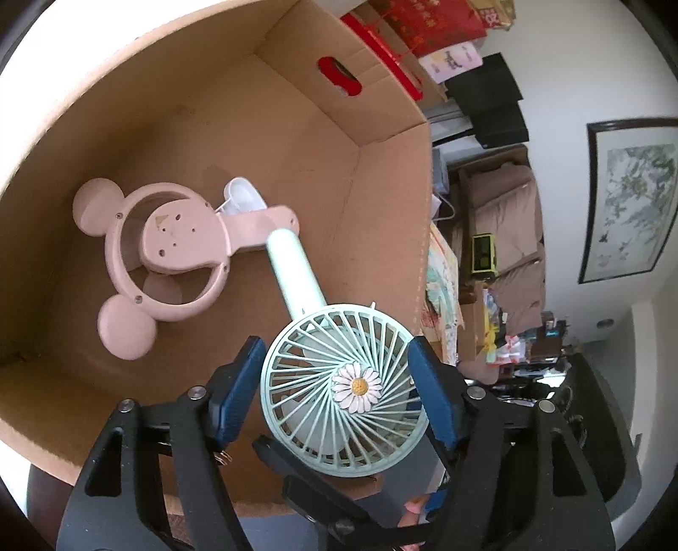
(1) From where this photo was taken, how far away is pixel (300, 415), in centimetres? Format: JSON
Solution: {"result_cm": 10.7}
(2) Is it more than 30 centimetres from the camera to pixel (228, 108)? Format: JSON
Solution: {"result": false}
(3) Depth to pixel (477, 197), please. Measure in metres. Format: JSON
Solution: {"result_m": 1.037}
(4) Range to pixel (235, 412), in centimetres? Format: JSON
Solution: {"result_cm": 7.5}
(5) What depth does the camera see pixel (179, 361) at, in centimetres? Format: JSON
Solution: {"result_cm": 15.5}
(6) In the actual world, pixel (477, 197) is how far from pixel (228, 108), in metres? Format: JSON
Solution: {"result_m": 1.139}
